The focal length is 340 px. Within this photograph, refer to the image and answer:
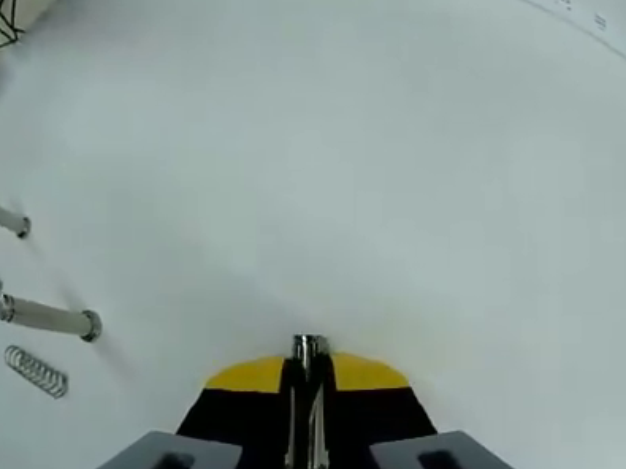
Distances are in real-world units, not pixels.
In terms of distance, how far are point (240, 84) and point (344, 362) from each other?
16.0cm

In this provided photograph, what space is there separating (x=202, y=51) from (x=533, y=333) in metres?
0.254

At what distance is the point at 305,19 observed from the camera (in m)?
0.195

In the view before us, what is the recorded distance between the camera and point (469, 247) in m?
0.134

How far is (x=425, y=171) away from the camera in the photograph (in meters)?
0.148

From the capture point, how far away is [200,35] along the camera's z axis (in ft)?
0.676

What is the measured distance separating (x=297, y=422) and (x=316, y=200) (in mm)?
94

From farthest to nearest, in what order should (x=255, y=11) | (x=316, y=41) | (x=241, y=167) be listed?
(x=255, y=11) → (x=316, y=41) → (x=241, y=167)

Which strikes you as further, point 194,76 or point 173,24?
point 173,24

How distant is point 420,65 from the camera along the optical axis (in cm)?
17.0

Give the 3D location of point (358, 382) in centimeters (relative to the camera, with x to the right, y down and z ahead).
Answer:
(1.4, 4.3, 9.0)

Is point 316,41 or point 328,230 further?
point 316,41

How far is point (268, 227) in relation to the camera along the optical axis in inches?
5.91

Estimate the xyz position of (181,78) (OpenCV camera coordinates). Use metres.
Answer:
(-0.086, -0.102, 0.193)

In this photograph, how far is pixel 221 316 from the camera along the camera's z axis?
0.140 meters

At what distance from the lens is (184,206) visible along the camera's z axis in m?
0.159

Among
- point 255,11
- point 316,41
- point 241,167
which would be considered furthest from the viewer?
point 255,11

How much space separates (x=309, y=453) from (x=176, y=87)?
214 millimetres

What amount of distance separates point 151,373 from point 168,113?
0.148 metres

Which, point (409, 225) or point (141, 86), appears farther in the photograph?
point (141, 86)

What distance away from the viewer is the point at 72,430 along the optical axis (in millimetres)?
126

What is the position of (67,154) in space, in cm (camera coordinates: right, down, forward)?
(-17.5, -5.4, 18.9)

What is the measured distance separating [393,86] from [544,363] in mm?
157
